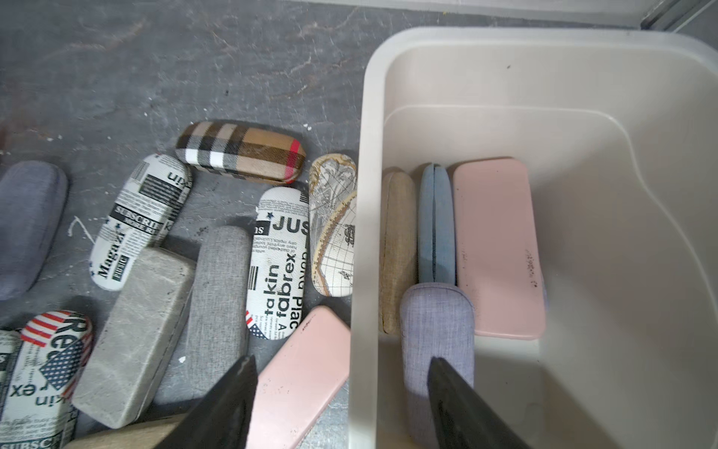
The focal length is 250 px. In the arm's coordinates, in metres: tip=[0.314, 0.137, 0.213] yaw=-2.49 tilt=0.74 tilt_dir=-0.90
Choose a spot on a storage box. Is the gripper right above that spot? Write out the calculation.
Storage box: at (361, 232)
Where the gripper would land: (348, 353)
Error right in the picture: about 0.006 m
Error up in the picture: about 0.056 m
Picture right, in the arm's axes = (cos(yaw), sin(yaw)) = (cos(-2.49), sin(-2.49)) = (-0.795, -0.606)
Picture up, in the arm's axes = (-sin(yaw), cos(yaw)) = (0.606, -0.795)
Move = error right * picture right + error up * picture up = 0.006 * (-0.795, -0.606) + 0.056 * (0.606, -0.795) = (0.029, -0.048) m
Target = tip + move = (0.314, 0.137) + (0.029, -0.048) = (0.343, 0.089) m
Distance to move = sqrt(0.029^2 + (-0.048)^2) = 0.056 m
Lined up (within 0.02 m)? 0.056 >= 0.02, so no
